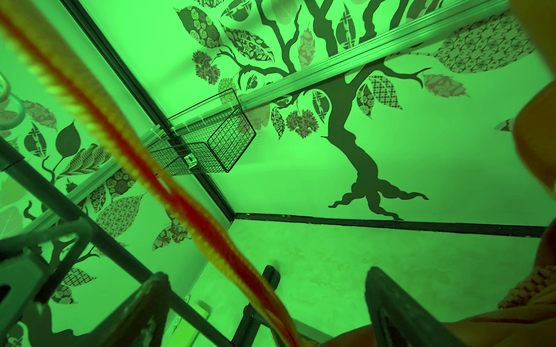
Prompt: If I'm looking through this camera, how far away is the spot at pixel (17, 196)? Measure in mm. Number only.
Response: 479

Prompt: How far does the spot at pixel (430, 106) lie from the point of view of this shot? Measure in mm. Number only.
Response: 439

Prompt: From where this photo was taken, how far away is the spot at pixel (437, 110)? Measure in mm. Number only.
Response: 440

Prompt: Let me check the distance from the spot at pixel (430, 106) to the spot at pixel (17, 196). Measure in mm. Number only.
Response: 921

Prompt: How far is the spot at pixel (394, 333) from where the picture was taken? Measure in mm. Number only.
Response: 86

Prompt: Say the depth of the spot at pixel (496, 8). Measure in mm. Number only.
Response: 305

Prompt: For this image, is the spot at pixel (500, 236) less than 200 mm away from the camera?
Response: no

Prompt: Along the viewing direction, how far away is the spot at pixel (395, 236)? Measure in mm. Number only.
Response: 571

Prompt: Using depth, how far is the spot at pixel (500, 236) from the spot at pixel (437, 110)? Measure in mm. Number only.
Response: 275

